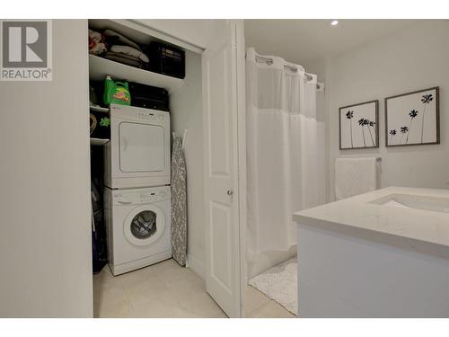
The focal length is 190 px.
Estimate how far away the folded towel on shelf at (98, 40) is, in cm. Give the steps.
Opposite edges: (96, 31), (96, 55)
True span ≈ 19.2 cm
Span in the image = 55 − 31 = 24 px
Distance from the camera = focal length × true span / span in the image = 190 × 19.2 / 24 = 152.0 cm
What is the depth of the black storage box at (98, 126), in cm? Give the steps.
Opposite edges: (99, 111), (99, 138)
True span ≈ 25.0 cm
Span in the image = 138 − 111 = 27 px
Distance from the camera = focal length × true span / span in the image = 190 × 25.0 / 27 = 175.9 cm
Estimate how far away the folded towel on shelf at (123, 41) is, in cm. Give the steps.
Opposite edges: (101, 32), (140, 51)
True span ≈ 37.5 cm
Span in the image = √((140 − 101)² + (51 − 32)²) = 43 px
Distance from the camera = focal length × true span / span in the image = 190 × 37.5 / 43 = 165.7 cm
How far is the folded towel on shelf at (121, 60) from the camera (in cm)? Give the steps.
Opposite edges: (104, 54), (143, 65)
True span ≈ 34.9 cm
Span in the image = √((143 − 104)² + (65 − 54)²) = 41 px
Distance from the camera = focal length × true span / span in the image = 190 × 34.9 / 41 = 161.7 cm
